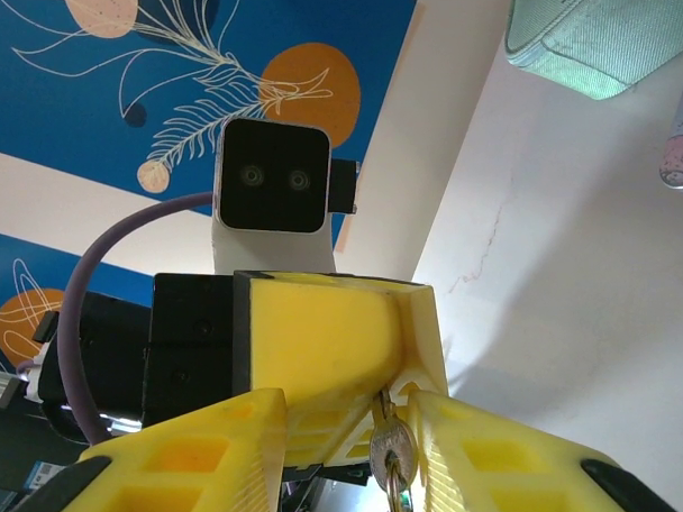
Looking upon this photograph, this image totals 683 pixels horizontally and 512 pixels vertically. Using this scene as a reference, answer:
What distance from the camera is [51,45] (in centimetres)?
63.2

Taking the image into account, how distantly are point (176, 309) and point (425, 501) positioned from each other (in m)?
0.104

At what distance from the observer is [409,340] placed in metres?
0.088

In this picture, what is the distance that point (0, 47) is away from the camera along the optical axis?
2.058ft

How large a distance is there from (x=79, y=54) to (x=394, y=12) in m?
0.472

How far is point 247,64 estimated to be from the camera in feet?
2.164

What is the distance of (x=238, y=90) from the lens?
66.7cm

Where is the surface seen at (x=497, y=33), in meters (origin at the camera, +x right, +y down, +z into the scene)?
(0.242, -0.346, 0.678)

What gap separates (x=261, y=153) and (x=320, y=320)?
0.094m

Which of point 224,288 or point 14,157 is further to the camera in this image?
point 14,157

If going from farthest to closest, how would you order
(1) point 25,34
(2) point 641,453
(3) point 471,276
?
(1) point 25,34 → (3) point 471,276 → (2) point 641,453

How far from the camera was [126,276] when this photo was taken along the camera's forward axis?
712mm

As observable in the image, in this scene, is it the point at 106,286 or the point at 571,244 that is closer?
the point at 571,244

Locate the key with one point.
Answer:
(389, 449)

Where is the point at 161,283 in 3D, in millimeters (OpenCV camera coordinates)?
(-61, 9, 148)

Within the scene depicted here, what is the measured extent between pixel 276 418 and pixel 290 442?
24 mm

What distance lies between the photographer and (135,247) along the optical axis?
705mm

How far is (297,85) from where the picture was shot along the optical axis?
2.205ft
